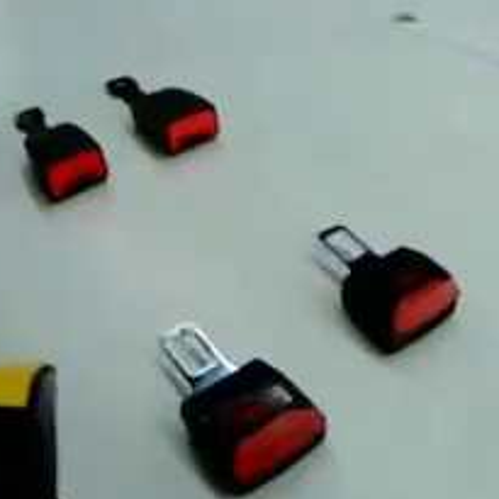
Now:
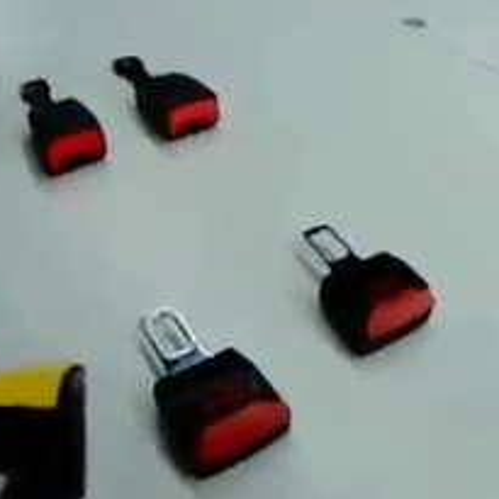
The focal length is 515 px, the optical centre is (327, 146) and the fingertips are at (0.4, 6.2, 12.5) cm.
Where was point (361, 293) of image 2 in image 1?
[384, 290]
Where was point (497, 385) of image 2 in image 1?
out of view
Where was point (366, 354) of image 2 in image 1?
[394, 351]
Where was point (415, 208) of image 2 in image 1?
[425, 201]
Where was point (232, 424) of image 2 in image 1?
[266, 437]
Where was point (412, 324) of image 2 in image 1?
[439, 318]
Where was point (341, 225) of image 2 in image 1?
[356, 224]
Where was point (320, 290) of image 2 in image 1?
[340, 292]
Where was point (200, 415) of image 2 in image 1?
[231, 430]
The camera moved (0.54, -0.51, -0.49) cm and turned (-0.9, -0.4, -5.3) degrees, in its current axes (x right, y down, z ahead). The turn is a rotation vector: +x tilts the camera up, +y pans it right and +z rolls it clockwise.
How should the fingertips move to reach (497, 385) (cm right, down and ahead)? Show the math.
Same point in image 1: out of view, so can't triangulate
Estimated depth ≈ 24.5 cm
Right of the camera ≈ 9.1 cm
Down from the camera ≈ 12.8 cm
Offset = (right, down, depth) − fingertips = (9.1, 12.8, 24.5) − (0.4, 6.2, 12.5) = (8.7, 6.6, 12.0) cm
Between the fingers? no
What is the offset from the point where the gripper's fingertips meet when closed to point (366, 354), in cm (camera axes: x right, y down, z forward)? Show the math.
Same point in image 1: (394, 351)
Lens distortion: too large to triangulate
Estimated depth ≈ 25.4 cm
Right of the camera ≈ 2.0 cm
Down from the camera ≈ 10.9 cm
Offset = (right, down, depth) − fingertips = (2.0, 10.9, 25.4) − (0.4, 6.2, 12.5) = (1.6, 4.7, 12.9) cm
Between the fingers? no
